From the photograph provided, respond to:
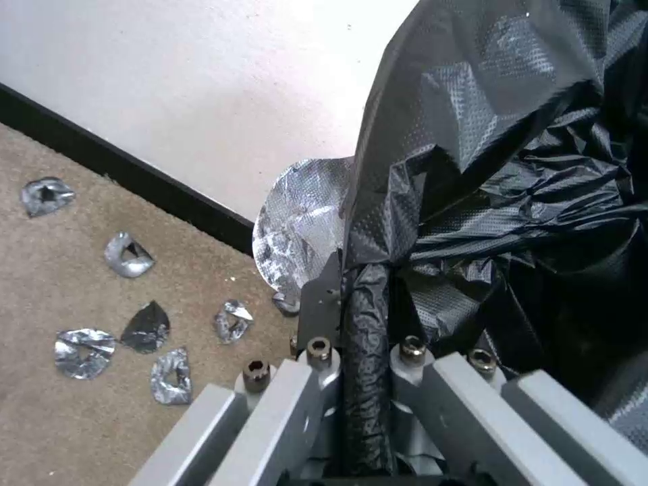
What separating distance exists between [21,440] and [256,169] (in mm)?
364

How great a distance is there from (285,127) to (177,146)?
0.178 m

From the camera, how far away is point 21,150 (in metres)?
0.500

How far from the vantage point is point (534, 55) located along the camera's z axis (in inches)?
4.79

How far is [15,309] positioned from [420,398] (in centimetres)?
50.3

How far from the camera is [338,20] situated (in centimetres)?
39.0

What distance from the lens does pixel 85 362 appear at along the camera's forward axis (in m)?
0.393

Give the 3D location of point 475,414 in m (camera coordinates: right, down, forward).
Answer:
(0.035, 0.029, 0.075)

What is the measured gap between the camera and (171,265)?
51.1cm

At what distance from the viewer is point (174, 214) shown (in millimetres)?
558

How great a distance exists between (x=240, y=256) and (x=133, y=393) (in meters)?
0.234

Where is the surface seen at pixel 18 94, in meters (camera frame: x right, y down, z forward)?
(-0.472, -0.176, 0.496)

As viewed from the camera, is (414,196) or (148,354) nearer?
(414,196)

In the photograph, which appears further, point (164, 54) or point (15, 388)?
point (164, 54)

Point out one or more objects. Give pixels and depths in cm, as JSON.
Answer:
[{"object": "trash bag", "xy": [472, 169], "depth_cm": 12.6}]

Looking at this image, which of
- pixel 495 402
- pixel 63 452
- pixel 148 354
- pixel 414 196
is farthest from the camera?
pixel 148 354

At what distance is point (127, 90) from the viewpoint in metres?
0.472

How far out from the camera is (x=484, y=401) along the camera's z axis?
77mm
